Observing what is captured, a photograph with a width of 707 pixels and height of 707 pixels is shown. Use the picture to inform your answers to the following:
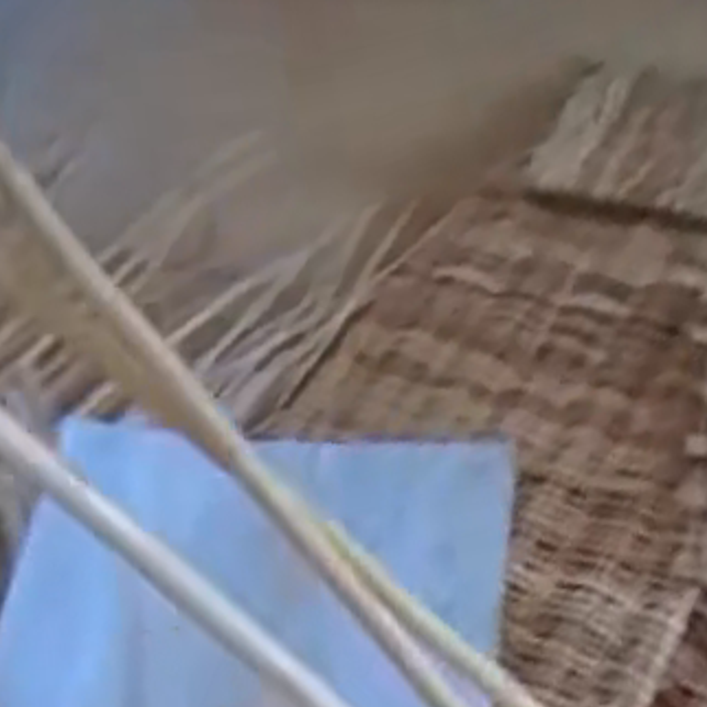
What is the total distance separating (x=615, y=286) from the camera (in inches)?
41.60

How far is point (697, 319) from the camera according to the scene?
3.297 feet

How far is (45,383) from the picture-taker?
1085 millimetres

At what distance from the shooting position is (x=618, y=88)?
1.210 meters

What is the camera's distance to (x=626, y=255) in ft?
3.526

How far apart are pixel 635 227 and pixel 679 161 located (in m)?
0.115

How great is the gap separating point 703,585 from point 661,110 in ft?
1.533

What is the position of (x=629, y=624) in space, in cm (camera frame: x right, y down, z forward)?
(16.6, 16.4, 86.6)

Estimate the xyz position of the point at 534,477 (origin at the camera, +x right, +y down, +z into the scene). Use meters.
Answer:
(0.121, 0.083, 0.955)

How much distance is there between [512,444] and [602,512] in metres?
0.083

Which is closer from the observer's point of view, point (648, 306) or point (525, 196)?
point (648, 306)

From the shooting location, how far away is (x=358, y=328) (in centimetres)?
109.4

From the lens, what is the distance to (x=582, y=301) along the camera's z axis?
3.450 ft

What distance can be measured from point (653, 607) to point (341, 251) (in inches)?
16.29

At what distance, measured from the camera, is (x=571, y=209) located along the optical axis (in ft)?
3.691

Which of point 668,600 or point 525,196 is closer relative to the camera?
point 668,600

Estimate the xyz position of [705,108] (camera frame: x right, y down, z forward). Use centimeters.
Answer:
(29.4, -20.5, 117.6)

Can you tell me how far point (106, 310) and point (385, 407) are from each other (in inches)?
31.56

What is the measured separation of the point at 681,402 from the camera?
0.954 meters

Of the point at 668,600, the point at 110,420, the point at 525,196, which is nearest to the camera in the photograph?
the point at 668,600

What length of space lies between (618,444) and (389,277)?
246mm

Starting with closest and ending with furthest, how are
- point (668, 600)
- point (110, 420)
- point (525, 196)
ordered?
1. point (668, 600)
2. point (110, 420)
3. point (525, 196)
